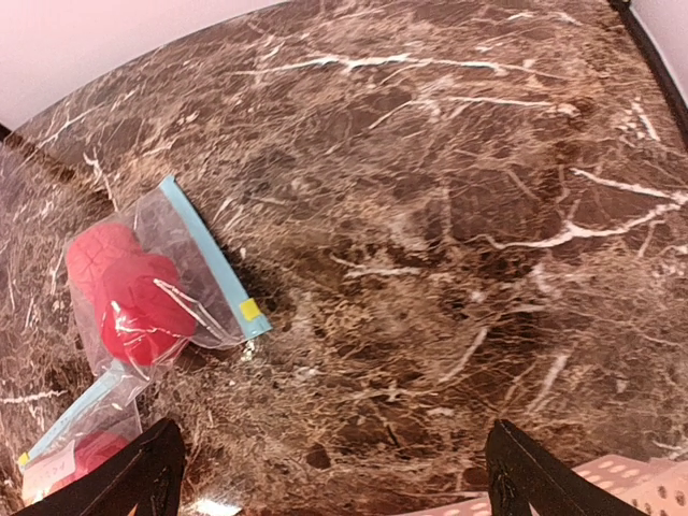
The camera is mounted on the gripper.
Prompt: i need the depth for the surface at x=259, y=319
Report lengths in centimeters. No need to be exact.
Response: 22 centimeters

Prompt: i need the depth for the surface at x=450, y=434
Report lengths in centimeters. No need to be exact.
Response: 19 centimeters

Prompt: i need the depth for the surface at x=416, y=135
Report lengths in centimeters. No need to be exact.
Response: 26 centimeters

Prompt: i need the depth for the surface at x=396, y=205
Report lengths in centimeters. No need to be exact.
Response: 25 centimeters

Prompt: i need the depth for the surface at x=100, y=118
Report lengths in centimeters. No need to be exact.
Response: 41 centimeters

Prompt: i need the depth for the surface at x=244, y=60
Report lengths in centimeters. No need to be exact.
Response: 35 centimeters

